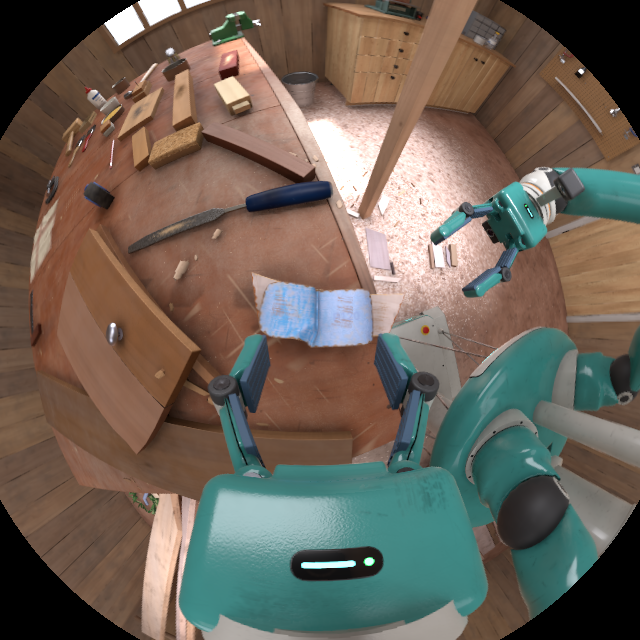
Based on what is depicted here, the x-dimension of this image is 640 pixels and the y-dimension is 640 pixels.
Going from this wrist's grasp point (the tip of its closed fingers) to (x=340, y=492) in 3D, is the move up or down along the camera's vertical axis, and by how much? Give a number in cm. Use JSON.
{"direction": "down", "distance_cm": 1.8}

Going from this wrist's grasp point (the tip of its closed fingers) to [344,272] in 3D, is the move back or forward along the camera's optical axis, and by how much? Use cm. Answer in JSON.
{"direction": "forward", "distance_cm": 14.3}

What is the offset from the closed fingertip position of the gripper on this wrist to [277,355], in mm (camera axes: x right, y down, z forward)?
(-55, 21, 139)

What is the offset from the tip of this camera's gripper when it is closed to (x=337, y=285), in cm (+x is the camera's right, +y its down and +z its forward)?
(2.0, -6.7, 14.2)

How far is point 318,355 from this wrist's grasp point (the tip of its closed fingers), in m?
0.142

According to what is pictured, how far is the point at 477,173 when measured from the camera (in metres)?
1.199

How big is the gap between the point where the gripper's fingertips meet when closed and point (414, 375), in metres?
0.057

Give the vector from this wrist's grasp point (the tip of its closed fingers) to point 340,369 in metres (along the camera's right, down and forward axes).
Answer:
(0.024, 0.039, 0.140)

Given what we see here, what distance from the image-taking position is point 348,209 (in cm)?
114.9

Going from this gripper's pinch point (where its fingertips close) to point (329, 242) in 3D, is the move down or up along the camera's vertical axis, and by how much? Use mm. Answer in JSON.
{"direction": "up", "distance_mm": 125}

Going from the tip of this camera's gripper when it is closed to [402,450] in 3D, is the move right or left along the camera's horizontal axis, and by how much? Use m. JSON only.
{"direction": "right", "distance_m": 0.029}

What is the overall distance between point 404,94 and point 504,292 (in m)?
1.423

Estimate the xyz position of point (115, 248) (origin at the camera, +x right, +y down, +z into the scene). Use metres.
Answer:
(-0.363, -0.127, 0.258)

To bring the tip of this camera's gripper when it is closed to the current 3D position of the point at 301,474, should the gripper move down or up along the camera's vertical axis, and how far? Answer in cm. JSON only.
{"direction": "down", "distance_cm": 1.9}

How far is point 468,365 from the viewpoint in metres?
1.163

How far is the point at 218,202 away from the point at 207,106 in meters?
0.317

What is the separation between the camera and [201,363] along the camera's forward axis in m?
0.253

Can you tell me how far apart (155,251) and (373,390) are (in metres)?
0.390

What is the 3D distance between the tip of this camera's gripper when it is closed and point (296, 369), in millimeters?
148

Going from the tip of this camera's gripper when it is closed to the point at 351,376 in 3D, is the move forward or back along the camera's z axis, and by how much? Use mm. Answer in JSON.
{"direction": "forward", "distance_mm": 140}
